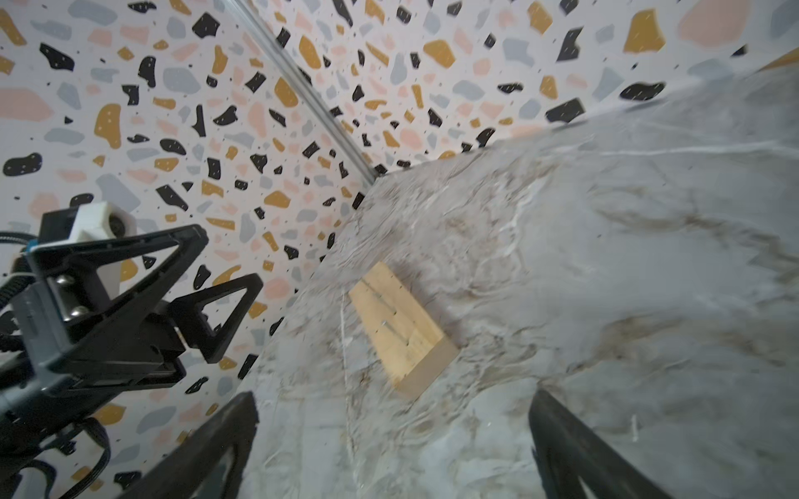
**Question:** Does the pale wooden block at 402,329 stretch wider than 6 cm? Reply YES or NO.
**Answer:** YES

